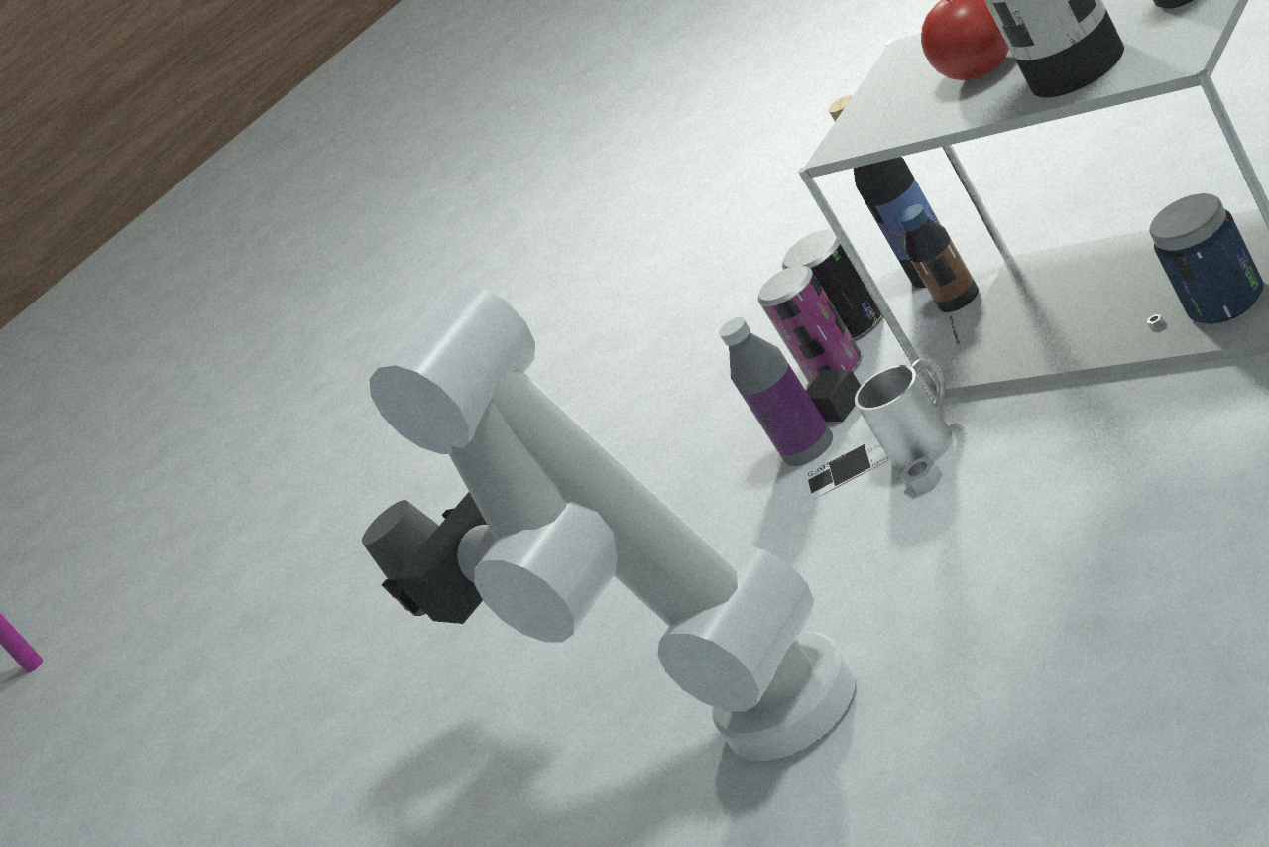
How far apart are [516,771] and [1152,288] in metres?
0.78

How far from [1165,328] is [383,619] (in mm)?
945

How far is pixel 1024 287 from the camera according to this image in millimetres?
2123

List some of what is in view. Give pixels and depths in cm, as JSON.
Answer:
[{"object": "card", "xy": [846, 467], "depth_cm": 205.3}, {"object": "jar", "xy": [1206, 259], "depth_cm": 183.9}]

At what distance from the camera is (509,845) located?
6.092ft

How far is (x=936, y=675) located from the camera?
172.0 centimetres

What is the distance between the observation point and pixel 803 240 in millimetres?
2254

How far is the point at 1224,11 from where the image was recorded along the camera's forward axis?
5.655ft

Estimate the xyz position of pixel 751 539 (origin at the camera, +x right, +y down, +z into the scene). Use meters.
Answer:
(0.118, 0.116, 2.044)

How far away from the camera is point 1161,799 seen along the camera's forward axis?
57.99 inches

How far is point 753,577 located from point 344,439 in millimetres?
1199

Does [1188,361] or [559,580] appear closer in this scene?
[559,580]

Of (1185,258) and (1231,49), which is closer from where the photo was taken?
(1185,258)

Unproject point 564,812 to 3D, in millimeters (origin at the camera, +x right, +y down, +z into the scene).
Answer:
(-64, 355, 1850)

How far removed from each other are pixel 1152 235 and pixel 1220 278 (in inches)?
2.86

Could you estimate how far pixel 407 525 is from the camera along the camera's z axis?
1906mm

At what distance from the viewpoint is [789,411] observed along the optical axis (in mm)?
2071

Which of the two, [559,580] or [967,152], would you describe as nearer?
[559,580]
